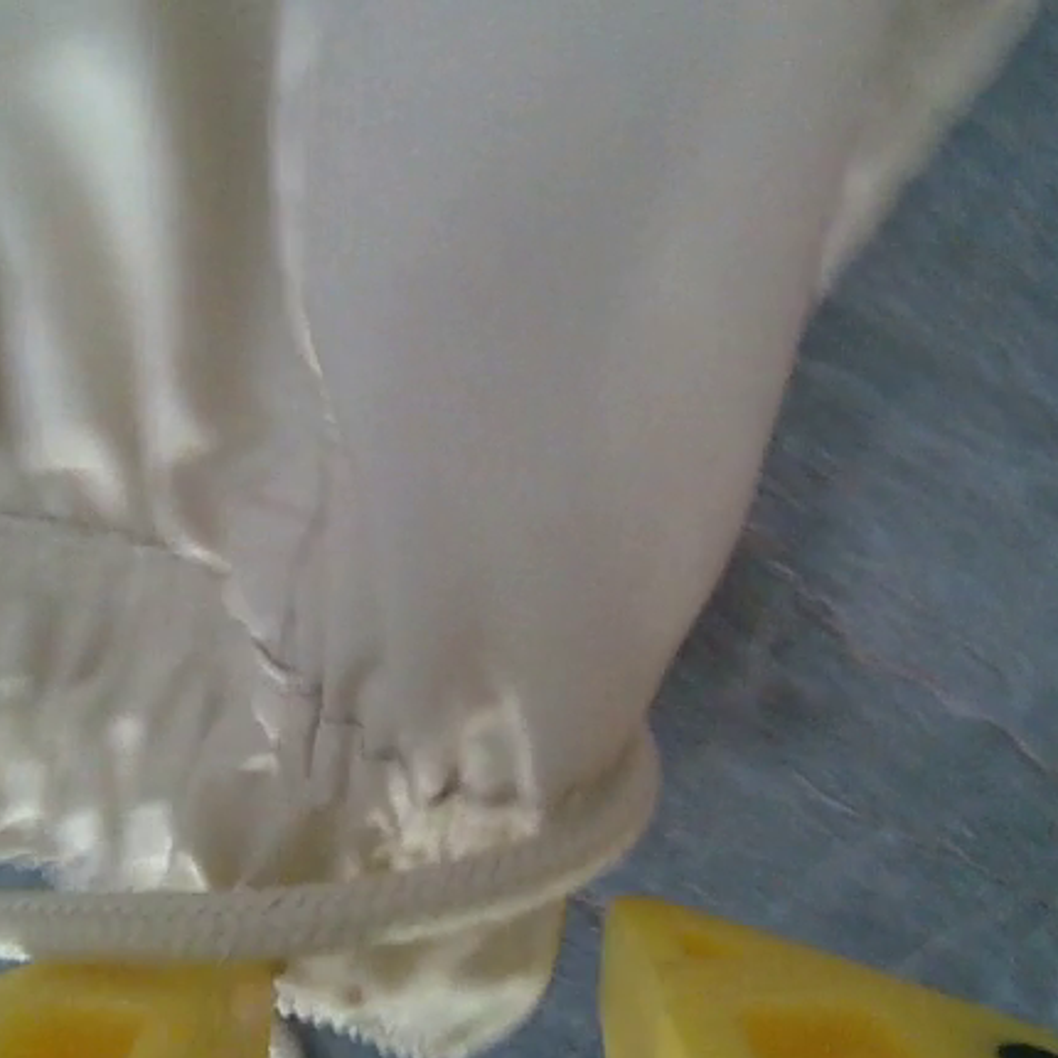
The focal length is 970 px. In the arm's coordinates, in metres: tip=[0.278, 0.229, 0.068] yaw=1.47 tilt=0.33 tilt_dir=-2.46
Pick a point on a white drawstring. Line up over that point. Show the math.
White drawstring: pixel (207, 923)
Where the gripper would land: (519, 754)
Gap right in the image ≈ -0.016 m
Gap up in the image ≈ 0.010 m, ignoring height (the point only appears below the landing spot because of the viewpoint)
Image right, in the arm's axes = (cos(yaw), sin(yaw)) = (cos(1.47), sin(1.47)) = (0.101, 0.995)
Image up, in the arm's axes = (-sin(yaw), cos(yaw)) = (-0.995, 0.101)
Move = gap right · image right + gap up · image up = -0.016 · (0.101, 0.995) + 0.010 · (-0.995, 0.101) = (-0.012, -0.015) m
New position = tip + move = (0.278, 0.229) + (-0.012, -0.015) = (0.266, 0.214) m
Length of the move = √((-0.012)² + (-0.015)²) = 0.019 m
Lined up before moving (within 0.02 m)? 0.019 < 0.02, so yes
